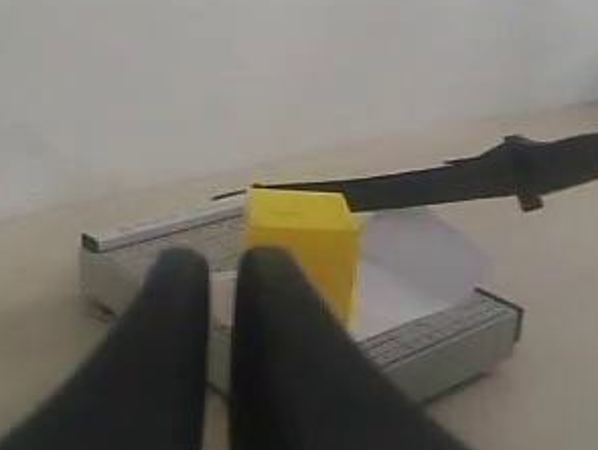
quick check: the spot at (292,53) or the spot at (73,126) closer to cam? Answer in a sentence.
It's the spot at (73,126).
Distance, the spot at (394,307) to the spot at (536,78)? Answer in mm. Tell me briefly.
About 672 millimetres apart.
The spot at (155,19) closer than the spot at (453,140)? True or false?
true
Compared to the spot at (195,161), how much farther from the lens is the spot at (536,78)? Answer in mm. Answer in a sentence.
Depth difference is 312 millimetres.
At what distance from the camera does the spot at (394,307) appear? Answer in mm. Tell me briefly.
Estimated at 612 millimetres.
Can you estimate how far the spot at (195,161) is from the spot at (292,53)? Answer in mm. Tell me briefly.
Just about 141 millimetres.
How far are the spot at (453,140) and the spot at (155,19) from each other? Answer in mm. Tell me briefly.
Roughly 404 millimetres.
